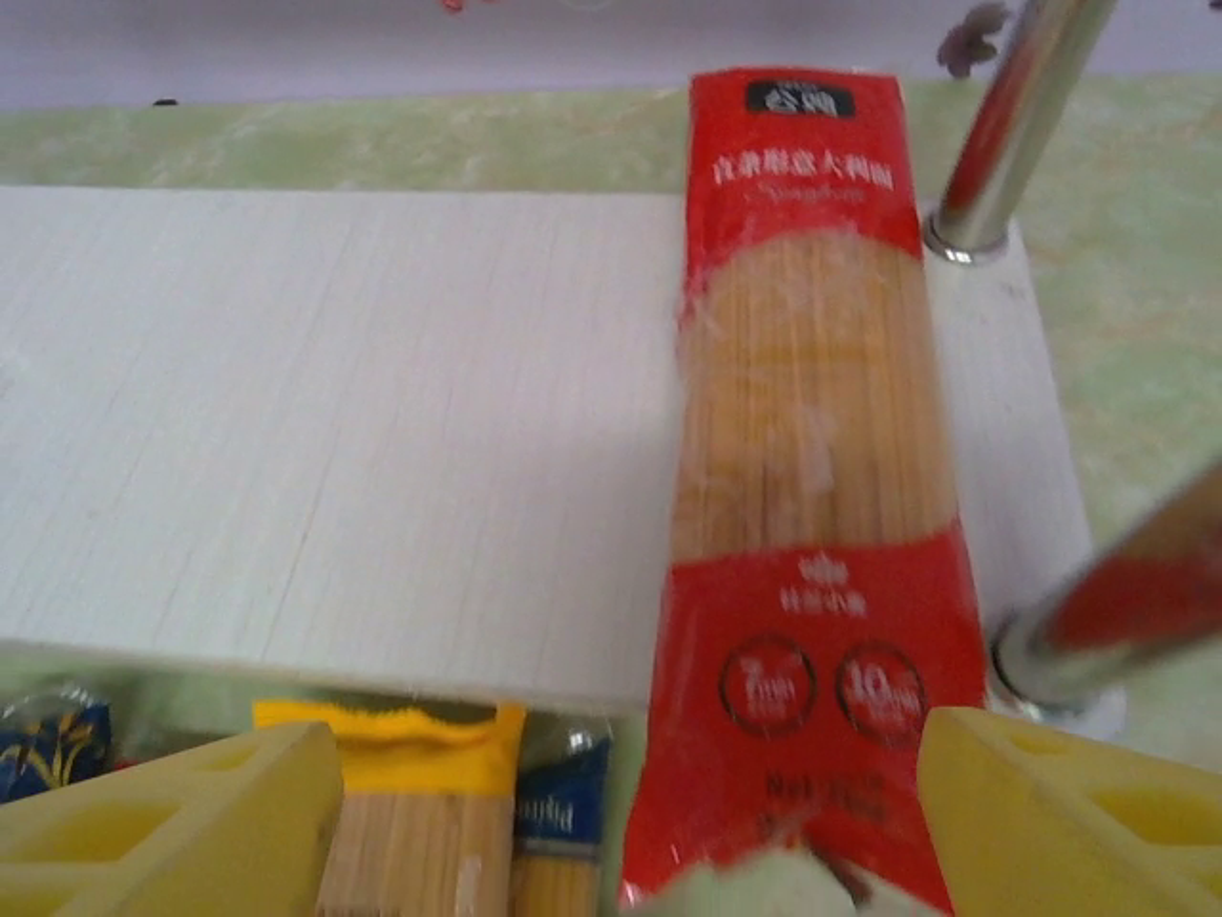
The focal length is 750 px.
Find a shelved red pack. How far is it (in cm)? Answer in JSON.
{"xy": [821, 625], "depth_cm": 16.5}
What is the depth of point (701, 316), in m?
0.23
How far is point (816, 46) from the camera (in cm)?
41.1
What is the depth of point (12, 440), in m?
0.25
